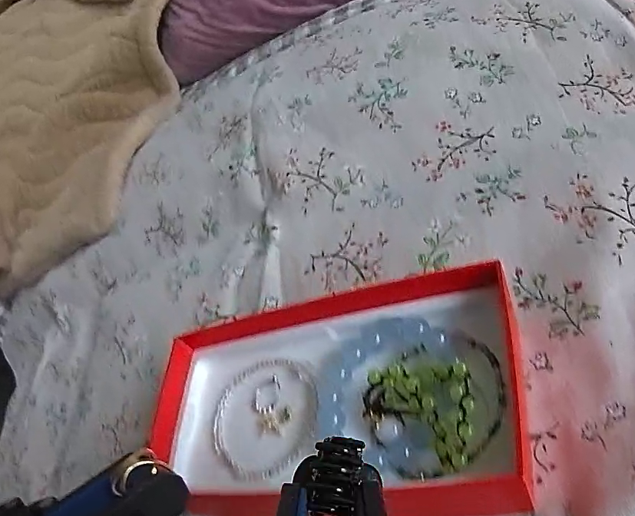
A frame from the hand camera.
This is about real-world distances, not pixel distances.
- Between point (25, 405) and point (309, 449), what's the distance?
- About 450 millimetres.
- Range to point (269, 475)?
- Around 197 millimetres.
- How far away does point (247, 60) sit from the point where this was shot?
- Approximately 518 millimetres.
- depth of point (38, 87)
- I'd estimate 665 millimetres.
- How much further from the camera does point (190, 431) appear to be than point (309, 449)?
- My estimate is 39 millimetres.
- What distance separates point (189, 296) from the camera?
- Point (189, 296) sits about 355 millimetres away.
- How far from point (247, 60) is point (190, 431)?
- I'd say 433 millimetres.
